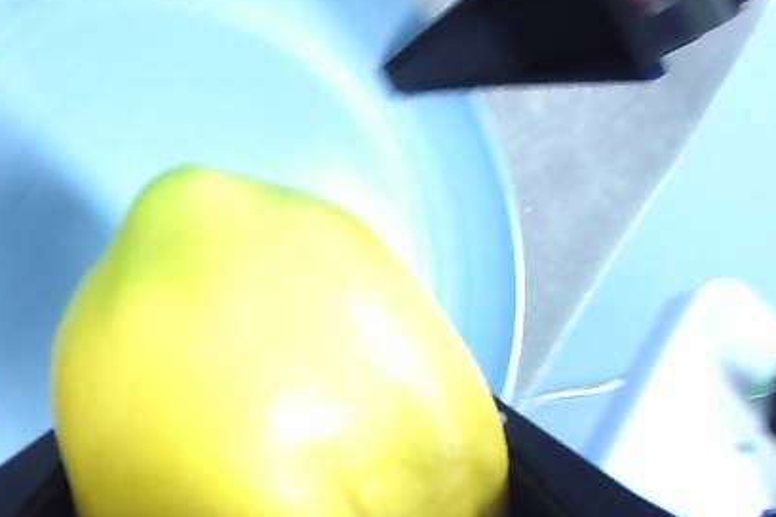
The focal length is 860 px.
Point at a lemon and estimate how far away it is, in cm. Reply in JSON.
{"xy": [282, 434], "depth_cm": 9.2}
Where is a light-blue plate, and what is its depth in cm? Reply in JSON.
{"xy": [120, 25], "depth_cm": 25.0}
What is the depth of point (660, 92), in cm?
50.2
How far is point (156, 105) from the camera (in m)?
0.25
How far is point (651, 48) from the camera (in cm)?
24.1
